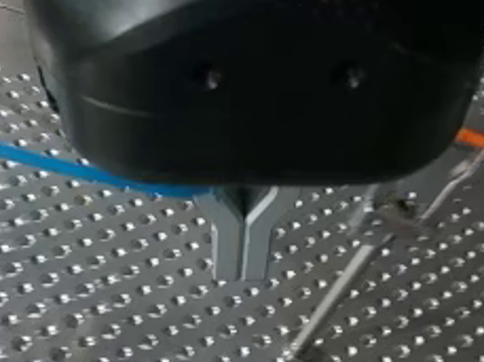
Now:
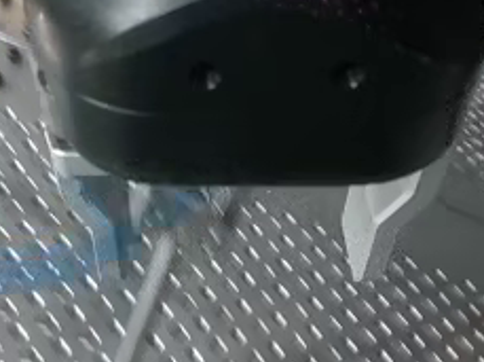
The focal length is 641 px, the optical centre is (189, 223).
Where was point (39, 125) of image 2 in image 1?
hidden
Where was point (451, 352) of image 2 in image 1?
out of view
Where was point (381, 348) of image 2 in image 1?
out of view
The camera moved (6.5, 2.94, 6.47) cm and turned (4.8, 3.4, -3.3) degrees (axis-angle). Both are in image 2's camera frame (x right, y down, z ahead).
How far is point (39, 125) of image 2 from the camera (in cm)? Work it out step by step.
In image 1: hidden, so can't triangulate
Depth ≈ 38.5 cm
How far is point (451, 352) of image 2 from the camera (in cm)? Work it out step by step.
In image 1: out of view, so can't triangulate
Depth ≈ 36.0 cm
